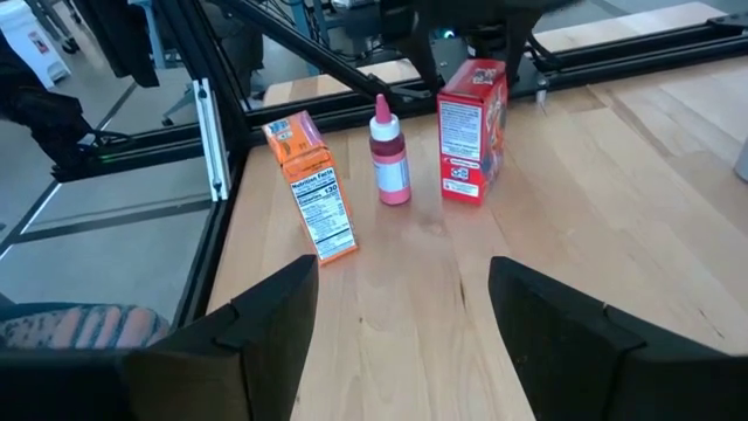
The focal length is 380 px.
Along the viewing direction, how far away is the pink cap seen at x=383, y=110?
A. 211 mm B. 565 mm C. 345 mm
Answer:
C. 345 mm
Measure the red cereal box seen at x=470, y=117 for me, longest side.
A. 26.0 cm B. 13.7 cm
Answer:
B. 13.7 cm
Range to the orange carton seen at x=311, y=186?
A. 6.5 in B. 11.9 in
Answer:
B. 11.9 in
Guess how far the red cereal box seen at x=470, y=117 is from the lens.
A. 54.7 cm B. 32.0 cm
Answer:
B. 32.0 cm
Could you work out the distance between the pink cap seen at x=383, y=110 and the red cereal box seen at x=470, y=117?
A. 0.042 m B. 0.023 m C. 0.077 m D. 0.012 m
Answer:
C. 0.077 m
